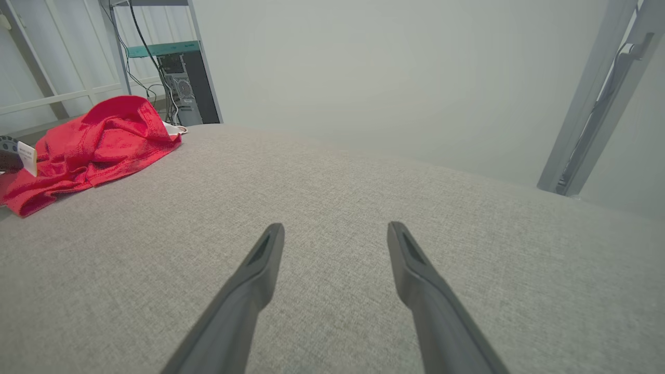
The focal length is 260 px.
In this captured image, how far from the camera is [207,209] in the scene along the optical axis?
216 millimetres

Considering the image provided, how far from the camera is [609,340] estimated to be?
4.38 inches

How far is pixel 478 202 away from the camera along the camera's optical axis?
21.8cm

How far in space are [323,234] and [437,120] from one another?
0.457 metres

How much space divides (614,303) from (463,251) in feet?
0.254

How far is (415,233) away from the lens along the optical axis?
0.589ft

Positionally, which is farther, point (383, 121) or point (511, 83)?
point (383, 121)

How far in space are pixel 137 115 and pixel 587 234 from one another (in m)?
0.497

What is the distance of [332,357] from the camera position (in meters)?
0.112

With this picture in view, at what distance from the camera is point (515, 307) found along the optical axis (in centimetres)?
12.8

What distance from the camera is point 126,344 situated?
123 millimetres

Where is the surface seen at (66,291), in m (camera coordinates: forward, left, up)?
(0.153, 0.167, -0.052)

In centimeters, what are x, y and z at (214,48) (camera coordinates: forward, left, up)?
(77.0, 36.3, 48.9)

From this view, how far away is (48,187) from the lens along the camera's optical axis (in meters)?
0.260

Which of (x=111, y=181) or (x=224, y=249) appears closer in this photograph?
(x=224, y=249)

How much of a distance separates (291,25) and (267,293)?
0.696 m

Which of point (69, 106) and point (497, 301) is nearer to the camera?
point (497, 301)

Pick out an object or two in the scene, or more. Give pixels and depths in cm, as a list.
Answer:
- computer case (182,78): 136.9 cm
- grey metal post (597,98): 38.2 cm
- garment (94,143): 29.4 cm
